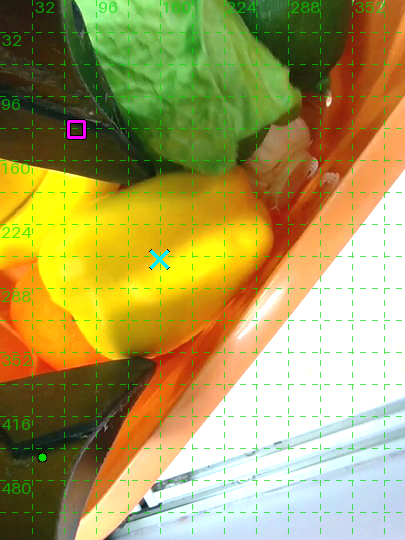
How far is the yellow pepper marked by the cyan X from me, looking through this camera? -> It's 13 cm away.
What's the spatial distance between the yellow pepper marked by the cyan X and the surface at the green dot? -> Looks like 7 cm.
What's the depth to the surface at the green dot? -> Depth: 7 cm.
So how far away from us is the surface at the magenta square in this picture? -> That's 9 cm.
